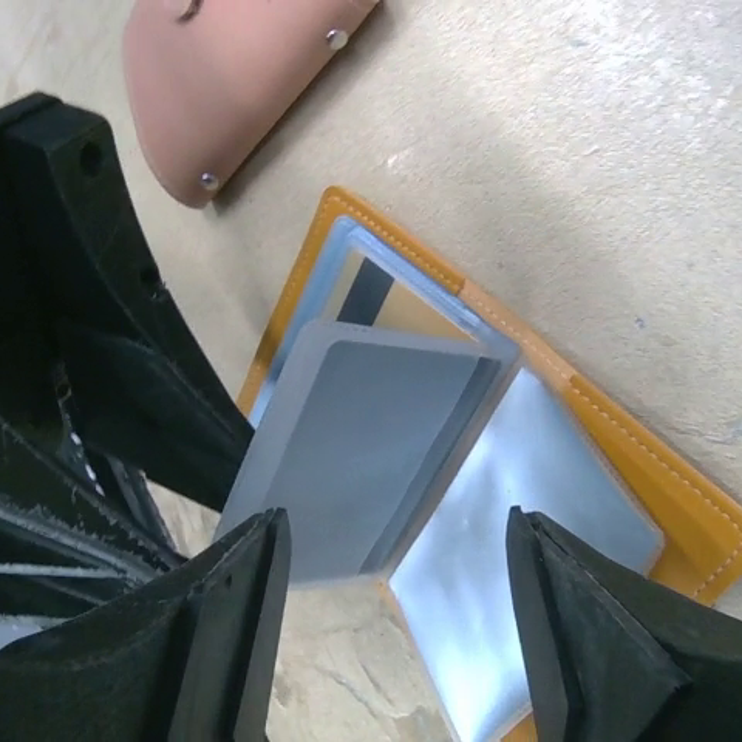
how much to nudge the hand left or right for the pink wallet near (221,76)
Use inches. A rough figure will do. Maybe 2 in left.
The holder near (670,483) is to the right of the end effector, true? yes
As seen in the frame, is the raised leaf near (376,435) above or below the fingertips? The raised leaf near (376,435) appears above the fingertips in the frame.
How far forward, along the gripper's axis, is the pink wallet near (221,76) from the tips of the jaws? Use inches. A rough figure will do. Around 6 in to go.
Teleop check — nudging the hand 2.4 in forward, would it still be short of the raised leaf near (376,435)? no
